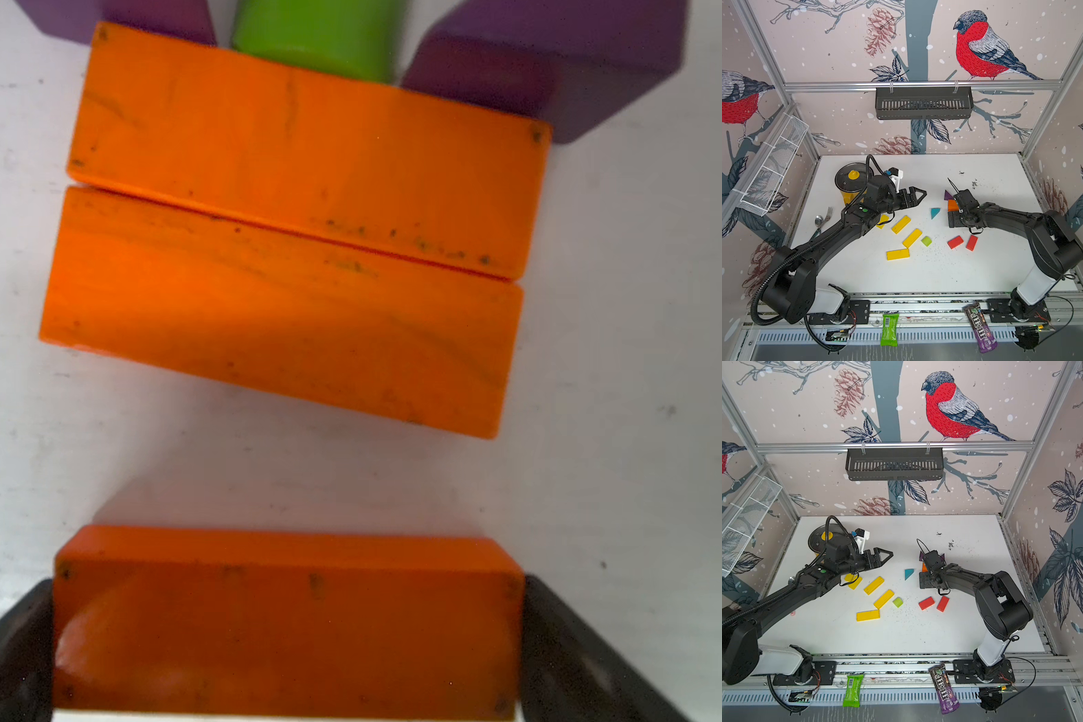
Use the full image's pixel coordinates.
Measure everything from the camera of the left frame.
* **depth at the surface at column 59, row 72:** 89 mm
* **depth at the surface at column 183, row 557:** 85 mm
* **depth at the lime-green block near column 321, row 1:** 84 mm
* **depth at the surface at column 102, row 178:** 79 mm
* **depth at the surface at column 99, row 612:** 81 mm
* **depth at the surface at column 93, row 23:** 82 mm
